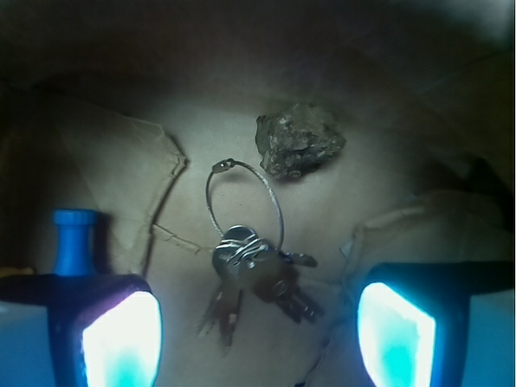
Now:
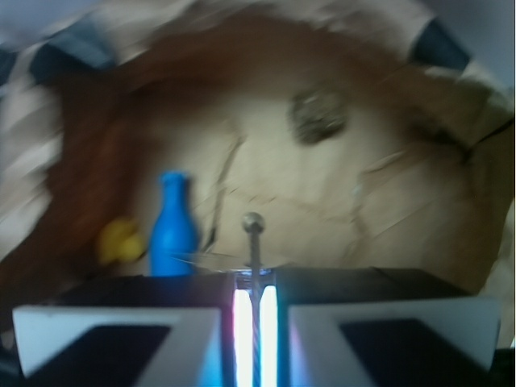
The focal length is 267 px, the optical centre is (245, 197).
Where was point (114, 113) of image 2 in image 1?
[12, 116]
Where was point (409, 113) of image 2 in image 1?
[427, 144]
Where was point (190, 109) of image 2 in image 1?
[117, 116]
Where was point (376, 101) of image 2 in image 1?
[382, 123]
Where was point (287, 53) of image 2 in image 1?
[254, 41]
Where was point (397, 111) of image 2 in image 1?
[412, 140]
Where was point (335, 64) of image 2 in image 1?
[327, 64]
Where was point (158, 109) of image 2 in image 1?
[74, 113]
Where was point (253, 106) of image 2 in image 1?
[206, 118]
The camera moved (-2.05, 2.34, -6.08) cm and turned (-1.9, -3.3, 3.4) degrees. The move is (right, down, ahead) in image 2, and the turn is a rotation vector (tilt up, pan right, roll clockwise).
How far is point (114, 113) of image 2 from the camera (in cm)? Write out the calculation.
In image 1: (12, 116)
Lens distortion: too large to triangulate
Depth by eye ≈ 19.8 cm
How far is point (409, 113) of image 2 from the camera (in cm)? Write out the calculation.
In image 1: (427, 144)
Lens distortion: too large to triangulate
Depth by eye ≈ 17.7 cm
